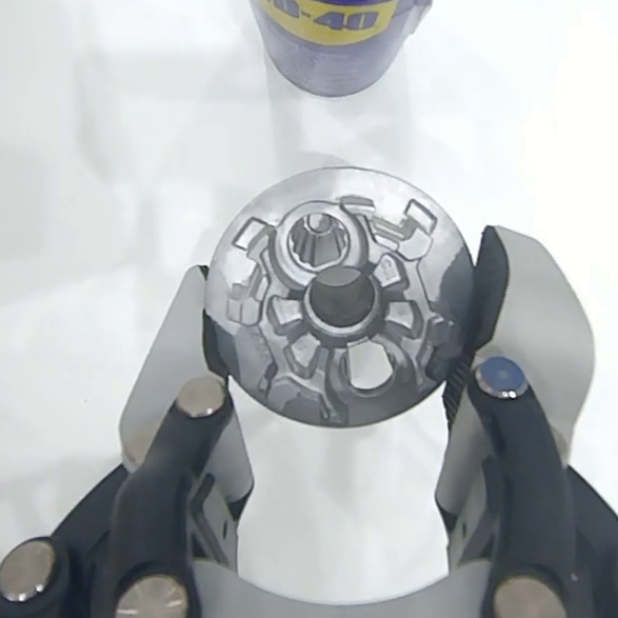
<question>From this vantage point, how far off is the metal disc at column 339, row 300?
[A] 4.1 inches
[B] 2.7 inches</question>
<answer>[A] 4.1 inches</answer>
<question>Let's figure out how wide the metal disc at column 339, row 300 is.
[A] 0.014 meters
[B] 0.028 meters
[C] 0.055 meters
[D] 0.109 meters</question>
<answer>[C] 0.055 meters</answer>
